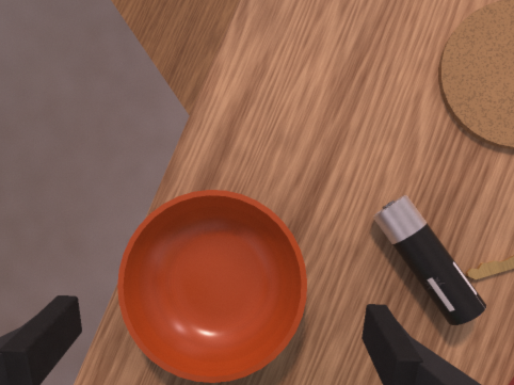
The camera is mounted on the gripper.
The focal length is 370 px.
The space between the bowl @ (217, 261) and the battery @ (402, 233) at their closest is 5 cm.
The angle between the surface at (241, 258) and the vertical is 90°.
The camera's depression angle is 80°.
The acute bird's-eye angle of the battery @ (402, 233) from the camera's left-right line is 56°.
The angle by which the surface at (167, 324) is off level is 44°.
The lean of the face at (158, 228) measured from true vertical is 31°.
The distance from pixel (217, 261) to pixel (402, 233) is 10 cm.
